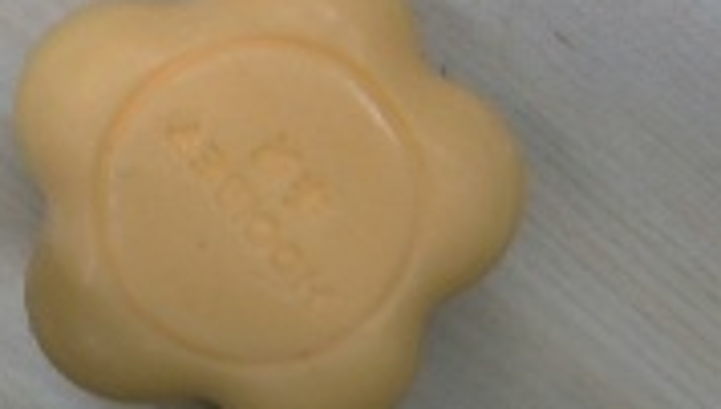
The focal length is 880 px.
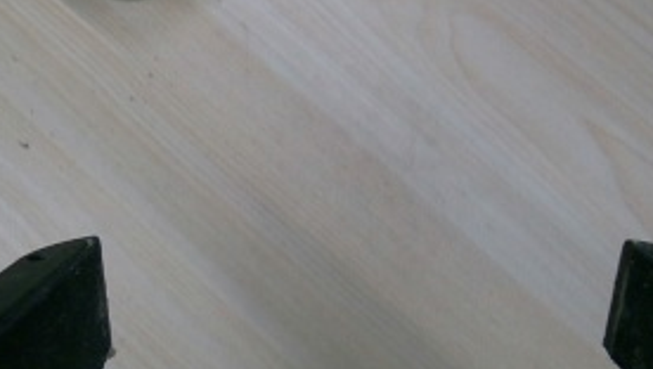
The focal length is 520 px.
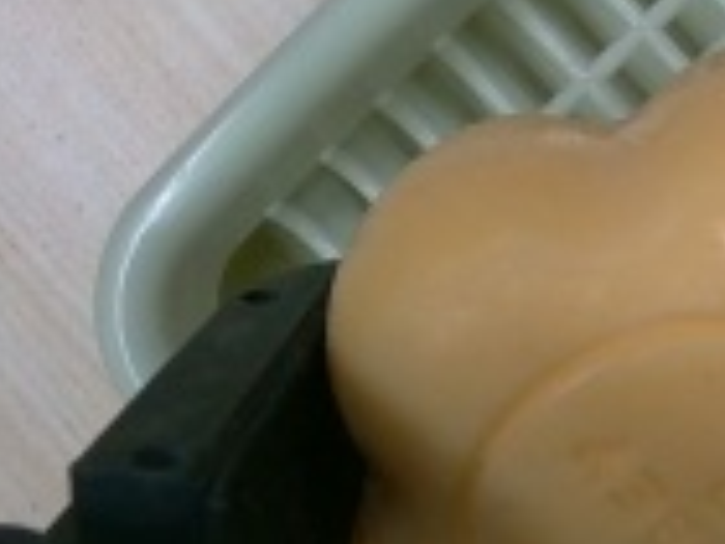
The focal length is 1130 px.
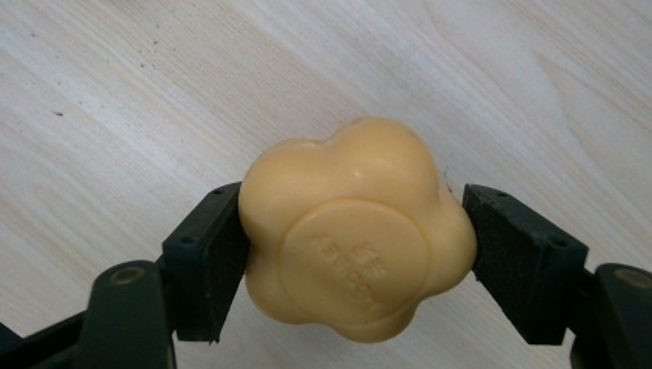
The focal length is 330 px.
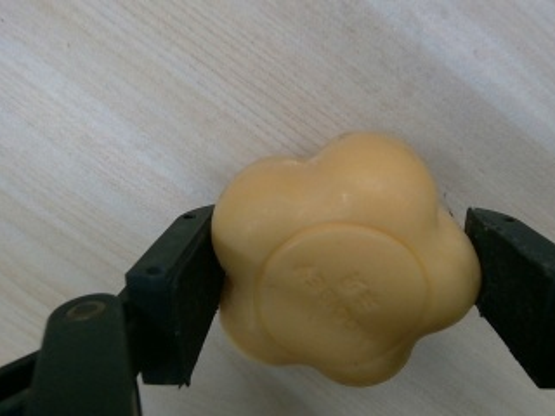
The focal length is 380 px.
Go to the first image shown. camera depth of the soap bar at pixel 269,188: 0.10 metres
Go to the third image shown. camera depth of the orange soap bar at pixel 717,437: 0.07 metres
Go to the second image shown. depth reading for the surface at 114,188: 0.20 metres
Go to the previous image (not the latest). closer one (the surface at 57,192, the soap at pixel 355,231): the soap at pixel 355,231
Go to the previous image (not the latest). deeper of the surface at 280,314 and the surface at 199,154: the surface at 199,154
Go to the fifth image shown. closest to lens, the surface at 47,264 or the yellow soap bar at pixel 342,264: the yellow soap bar at pixel 342,264
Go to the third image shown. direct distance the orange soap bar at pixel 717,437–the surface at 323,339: 0.03 metres
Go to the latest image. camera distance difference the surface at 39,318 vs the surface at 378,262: 0.07 metres
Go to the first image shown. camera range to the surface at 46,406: 0.14 metres
